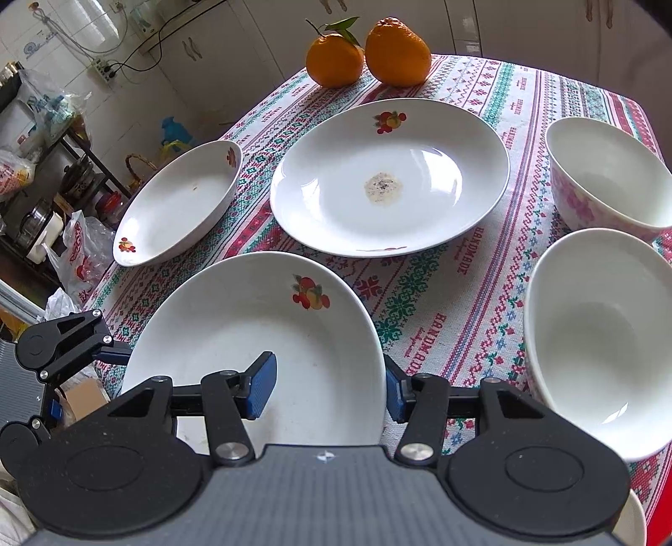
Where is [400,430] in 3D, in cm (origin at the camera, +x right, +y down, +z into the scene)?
(3.7, 6.9, 14.0)

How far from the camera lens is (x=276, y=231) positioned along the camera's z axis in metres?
0.26

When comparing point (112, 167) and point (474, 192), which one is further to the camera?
point (112, 167)

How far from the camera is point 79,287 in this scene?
1.02m

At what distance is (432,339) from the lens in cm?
16.9

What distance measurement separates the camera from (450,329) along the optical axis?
0.554 ft

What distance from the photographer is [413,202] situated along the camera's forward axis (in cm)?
22.5

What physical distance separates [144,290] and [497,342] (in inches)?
12.35

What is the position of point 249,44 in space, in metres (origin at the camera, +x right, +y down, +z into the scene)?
(-0.330, -1.055, 1.016)

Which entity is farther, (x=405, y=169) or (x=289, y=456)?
(x=405, y=169)

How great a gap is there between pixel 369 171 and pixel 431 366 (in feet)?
0.57

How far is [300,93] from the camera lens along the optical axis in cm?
40.7

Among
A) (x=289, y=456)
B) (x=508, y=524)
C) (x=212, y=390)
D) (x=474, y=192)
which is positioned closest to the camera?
(x=508, y=524)

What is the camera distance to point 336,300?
0.16 m

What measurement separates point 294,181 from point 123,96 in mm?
1784

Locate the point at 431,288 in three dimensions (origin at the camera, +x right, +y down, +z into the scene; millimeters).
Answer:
(65, 0, 186)

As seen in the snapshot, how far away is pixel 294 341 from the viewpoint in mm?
173

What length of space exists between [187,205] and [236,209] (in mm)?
82

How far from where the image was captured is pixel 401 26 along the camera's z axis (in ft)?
0.84

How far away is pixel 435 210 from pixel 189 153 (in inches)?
11.98

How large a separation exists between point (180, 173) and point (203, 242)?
13.7 centimetres

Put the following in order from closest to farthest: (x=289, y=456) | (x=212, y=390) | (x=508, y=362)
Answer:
(x=289, y=456) → (x=212, y=390) → (x=508, y=362)

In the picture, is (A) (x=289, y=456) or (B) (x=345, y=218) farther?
(B) (x=345, y=218)
